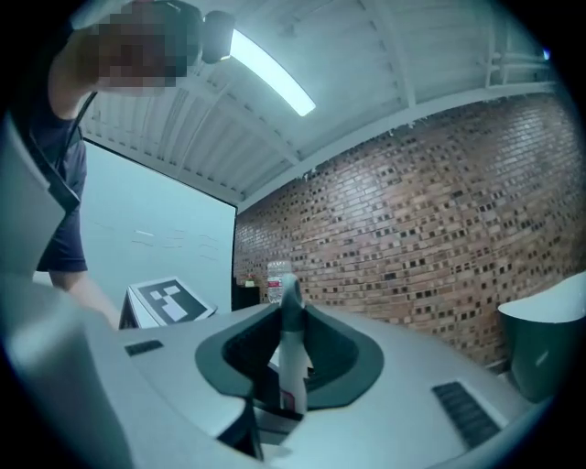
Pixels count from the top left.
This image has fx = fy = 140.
> i need the depth for the spot at (247, 217)
Options: 1.14m | 0.54m | 0.25m | 2.41m
2.41m
> i need the depth for the spot at (360, 219)
Options: 0.57m | 1.17m
1.17m
> i need the depth for the spot at (318, 160)
Options: 1.65m | 0.94m | 2.88m
1.65m
> i need the depth for the spot at (180, 174)
Options: 3.75m | 7.54m | 15.13m | 1.87m
1.87m
> i need the depth for the spot at (396, 128)
Options: 0.25m | 1.04m | 0.51m
1.04m
> i need the depth for the spot at (328, 156)
Options: 1.56m | 9.14m | 5.07m | 2.81m
1.56m
> camera to the spot at (176, 138) distance pls
Options: 1.34m | 0.66m
1.34m
> Find the distance between the spot at (176, 138) and the spot at (360, 219).
Options: 1.73m | 2.50m
2.50m
